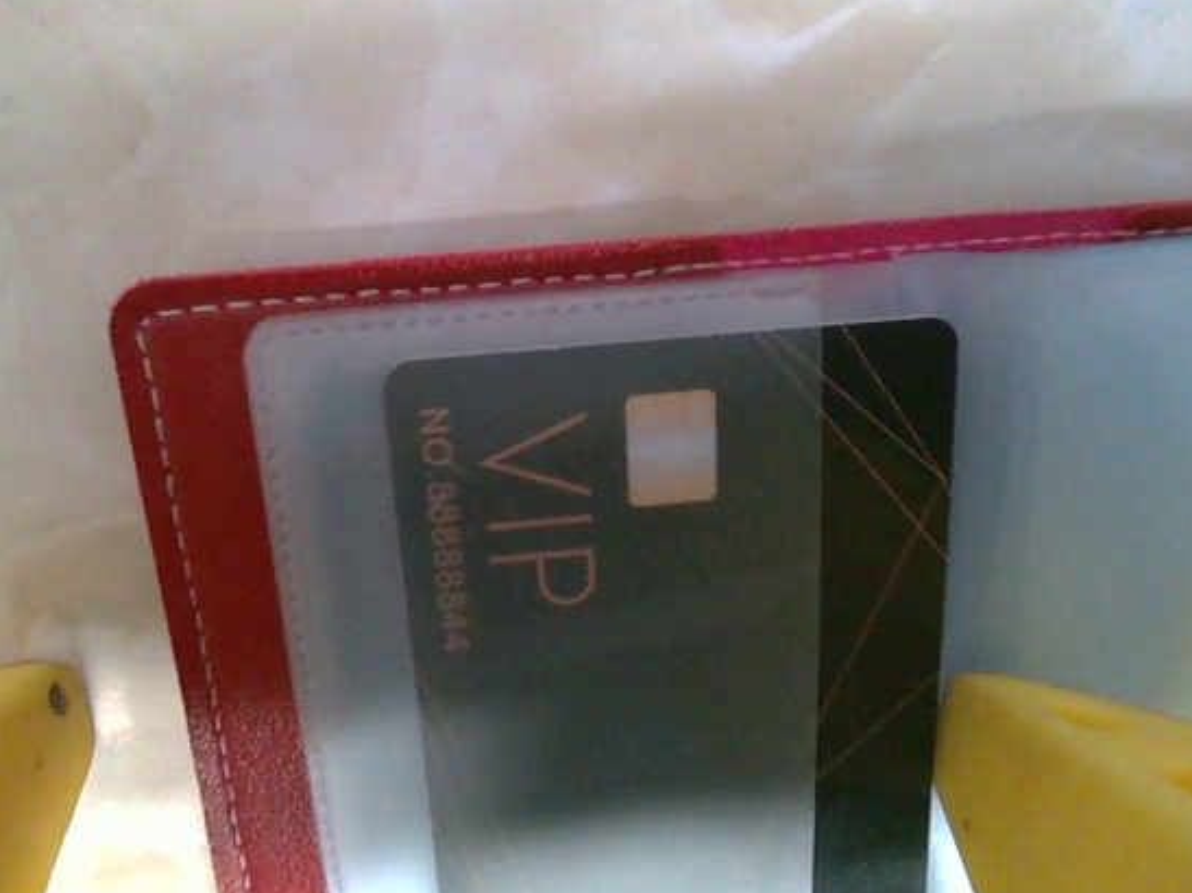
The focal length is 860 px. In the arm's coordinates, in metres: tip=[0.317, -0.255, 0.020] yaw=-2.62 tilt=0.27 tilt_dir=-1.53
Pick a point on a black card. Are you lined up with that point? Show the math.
Black card: at (676, 543)
Where the gripper would land: (511, 712)
Offset right in the image ≈ 0.016 m
Offset up in the image ≈ 0.021 m
Image right, in the arm's axes = (cos(yaw), sin(yaw)) = (cos(-2.62), sin(-2.62)) = (-0.867, -0.498)
Image up, in the arm's axes = (-sin(yaw), cos(yaw)) = (0.498, -0.867)
Move = offset right × image right + offset up × image up = 0.016 × (-0.867, -0.498) + 0.021 × (0.498, -0.867) = (-0.003, -0.026) m
New position = tip + move = (0.317, -0.255) + (-0.003, -0.026) = (0.314, -0.281) m
Distance to move = √((-0.003)² + (-0.026)²) = 0.026 m
Lined up (within 0.02 m)? 0.026 ≥ 0.02, so no
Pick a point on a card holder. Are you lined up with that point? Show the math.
Card holder: at (273, 386)
Where the gripper would land: (511, 712)
Offset right in the image ≈ -0.022 m
Offset up in the image ≈ 0.037 m
Image right, in the arm's axes = (cos(yaw), sin(yaw)) = (cos(-2.62), sin(-2.62)) = (-0.867, -0.498)
Image up, in the arm's axes = (-sin(yaw), cos(yaw)) = (0.498, -0.867)
Move = offset right × image right + offset up × image up = -0.022 × (-0.867, -0.498) + 0.037 × (0.498, -0.867) = (0.037, -0.021) m
New position = tip + move = (0.317, -0.255) + (0.037, -0.021) = (0.354, -0.276) m
Distance to move = √(0.037² + (-0.021)²) = 0.043 m
Lined up (within 0.02 m)? 0.043 ≥ 0.02, so no
